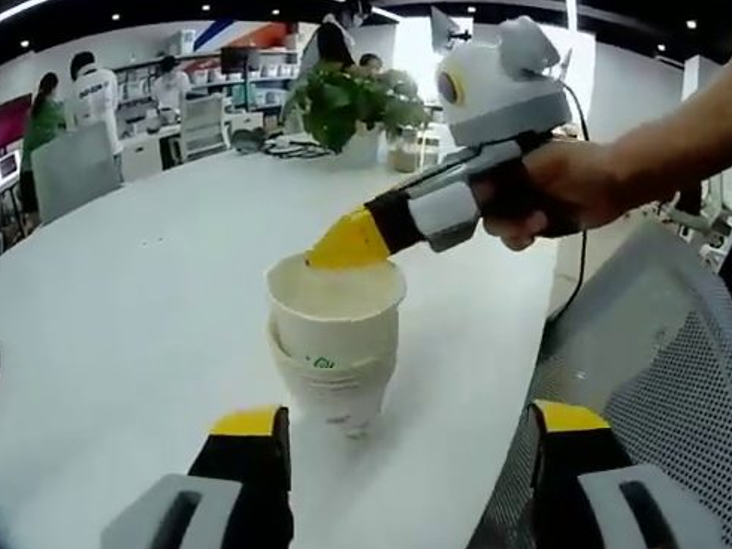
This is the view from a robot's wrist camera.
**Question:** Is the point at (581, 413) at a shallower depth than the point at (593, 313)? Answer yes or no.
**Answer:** Yes.

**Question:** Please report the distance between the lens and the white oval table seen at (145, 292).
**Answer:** 36.6 cm.

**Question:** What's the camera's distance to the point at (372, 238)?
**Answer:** 17.3 cm.

